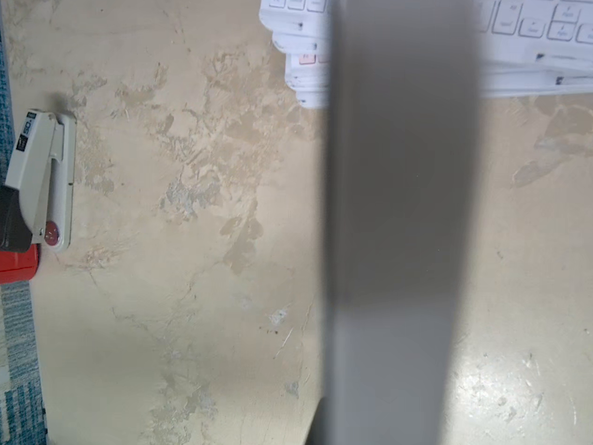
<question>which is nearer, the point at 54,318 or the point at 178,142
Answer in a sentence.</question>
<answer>Of the point at 54,318 and the point at 178,142, the shallower in depth is the point at 178,142.</answer>
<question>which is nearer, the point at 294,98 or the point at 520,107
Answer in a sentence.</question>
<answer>Of the point at 294,98 and the point at 520,107, the shallower in depth is the point at 520,107.</answer>
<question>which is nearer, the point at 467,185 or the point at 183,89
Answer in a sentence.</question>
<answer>Of the point at 467,185 and the point at 183,89, the shallower in depth is the point at 467,185.</answer>
